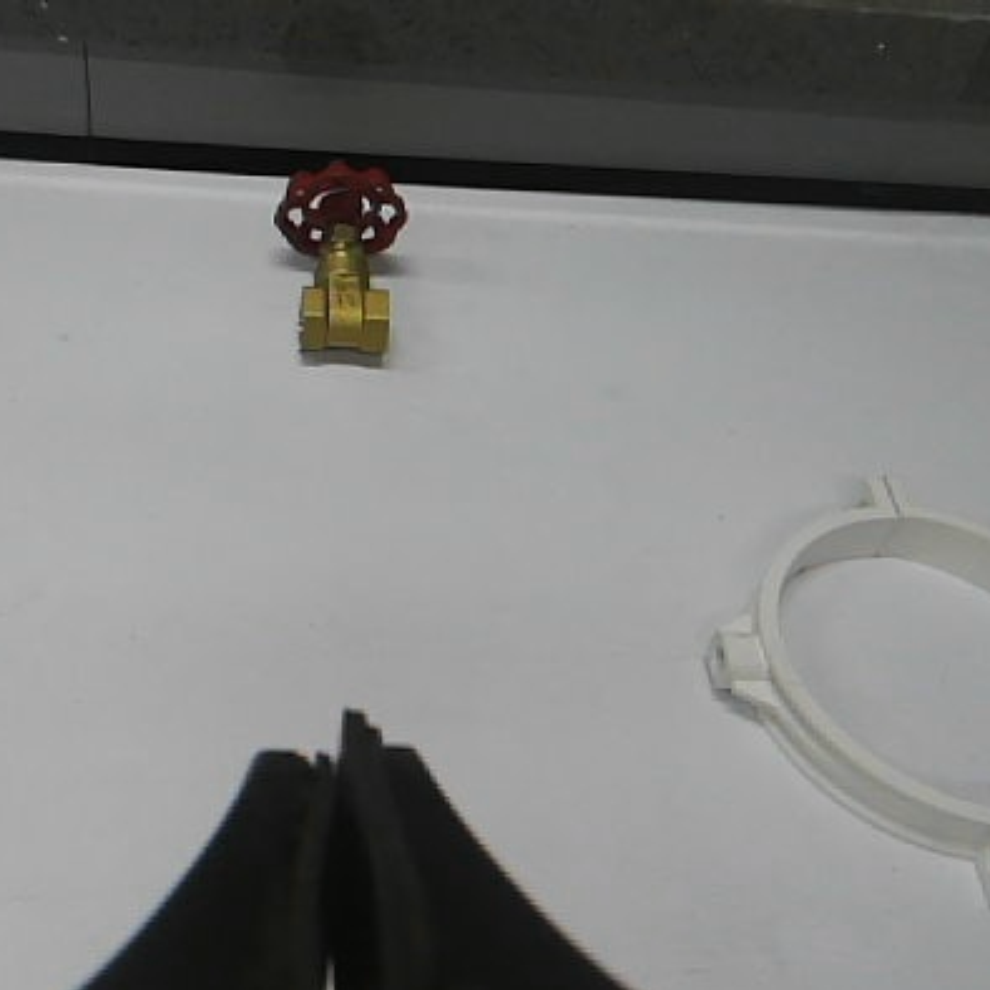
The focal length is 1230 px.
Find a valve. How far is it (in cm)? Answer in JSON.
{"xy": [337, 214], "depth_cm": 49.5}
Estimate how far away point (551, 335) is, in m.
0.500
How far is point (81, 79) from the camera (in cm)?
52.8
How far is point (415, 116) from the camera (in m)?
0.546
